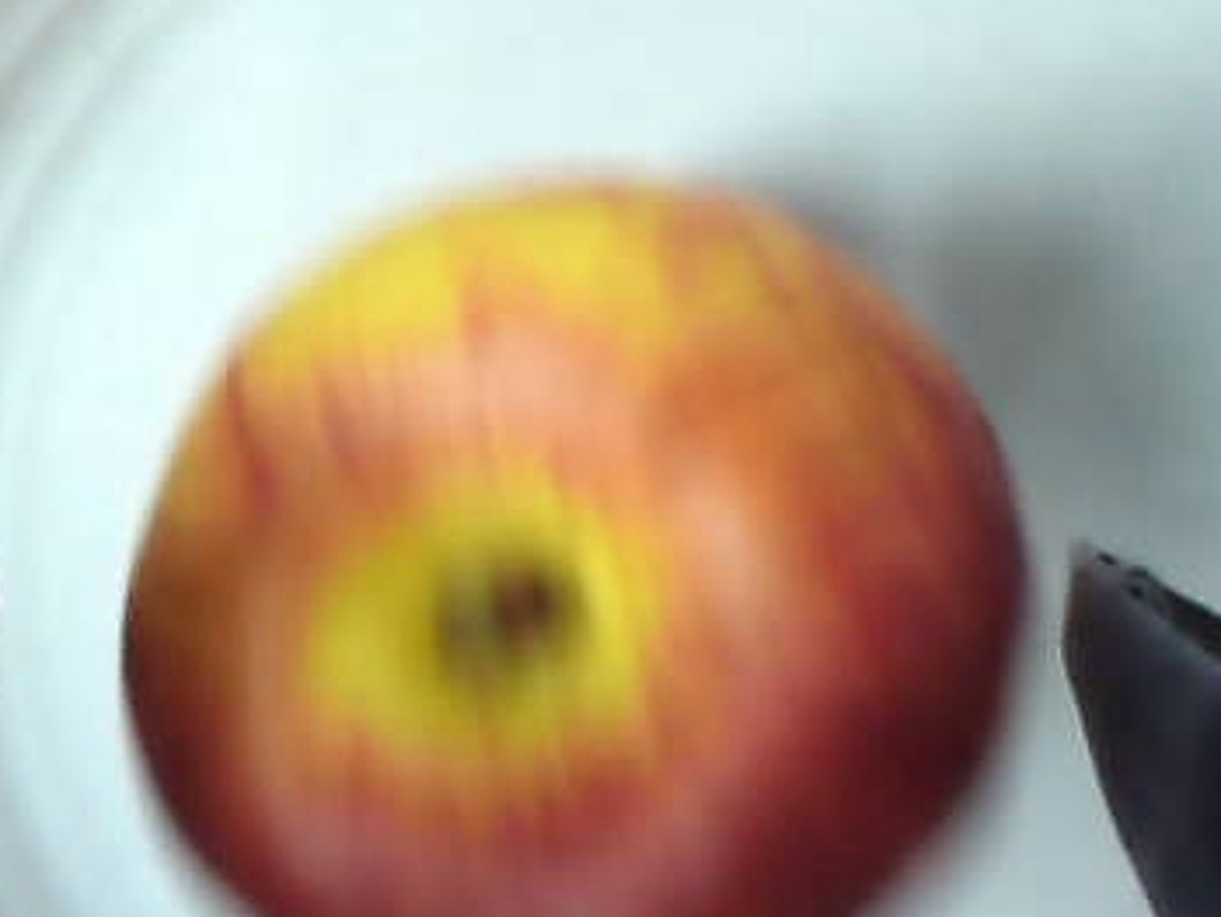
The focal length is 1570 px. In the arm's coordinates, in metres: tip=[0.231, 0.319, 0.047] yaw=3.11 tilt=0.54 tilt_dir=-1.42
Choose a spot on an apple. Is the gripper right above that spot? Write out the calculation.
Apple: at (577, 590)
Spot straight below the gripper: (560, 584)
Offset right in the image ≈ 0.005 m
Offset up in the image ≈ 0.001 m
Image right, in the arm's axes = (cos(yaw), sin(yaw)) = (cos(3.11), sin(3.11)) = (-1.000, 0.032)
Image up, in the arm's axes = (-sin(yaw), cos(yaw)) = (-0.032, -1.000)
Move = offset right · image right + offset up · image up = 0.005 · (-1.000, 0.032) + 0.001 · (-0.032, -1.000) = (-0.005, -0.001) m
Goal = tip + move = (0.231, 0.319) + (-0.005, -0.001) = (0.226, 0.318) m
Distance to move = √((-0.005)² + (-0.001)²) = 0.005 m
Lined up (within 0.02 m)? 0.005 < 0.02, so yes
